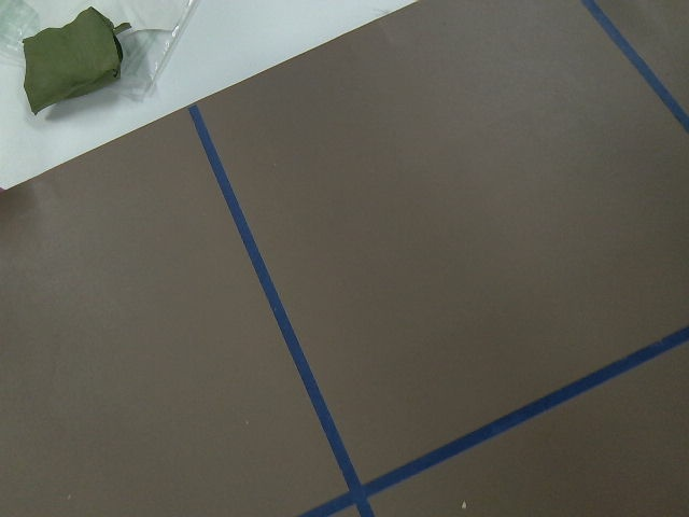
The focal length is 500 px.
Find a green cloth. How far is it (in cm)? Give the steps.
Location: (70, 59)
Edges: (24, 81), (116, 37)
Size in the image = √((116 − 24)² + (81 − 37)²) = 102 px
Actual size ≈ 12.4 cm
Distance = focal length × actual size / size in the image = 500 × 12.4 / 102 = 60.8 cm
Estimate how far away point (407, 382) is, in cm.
40.2
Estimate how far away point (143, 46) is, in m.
0.602
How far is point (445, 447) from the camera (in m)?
0.385
